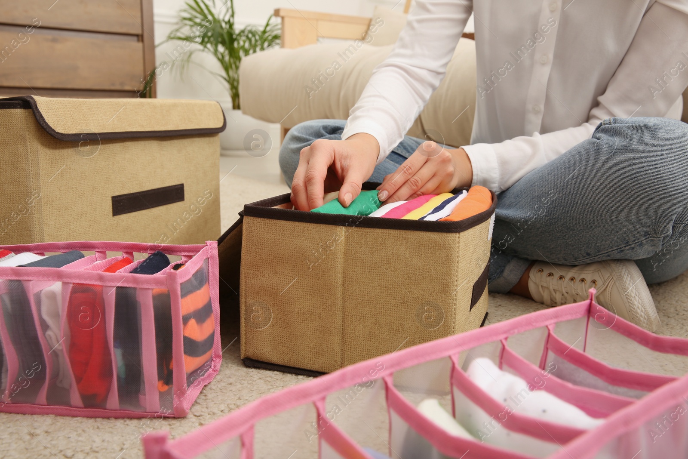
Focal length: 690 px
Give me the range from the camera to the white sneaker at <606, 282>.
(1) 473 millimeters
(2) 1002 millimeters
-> (2) 1002 millimeters
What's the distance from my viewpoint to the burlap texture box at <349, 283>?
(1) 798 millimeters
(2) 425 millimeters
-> (1) 798 millimeters
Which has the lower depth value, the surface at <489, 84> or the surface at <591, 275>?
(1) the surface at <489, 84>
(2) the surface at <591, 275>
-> (2) the surface at <591, 275>
